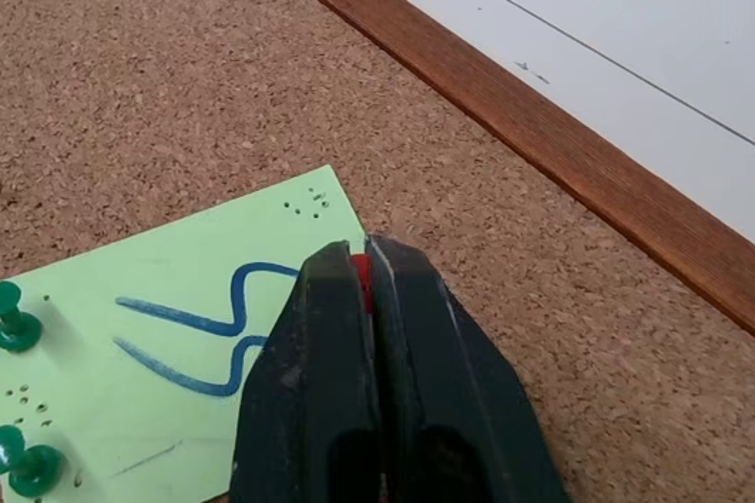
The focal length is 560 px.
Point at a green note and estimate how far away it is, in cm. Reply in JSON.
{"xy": [143, 399], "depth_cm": 9.7}
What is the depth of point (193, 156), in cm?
12.7
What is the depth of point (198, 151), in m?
0.128
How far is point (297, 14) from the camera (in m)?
0.156
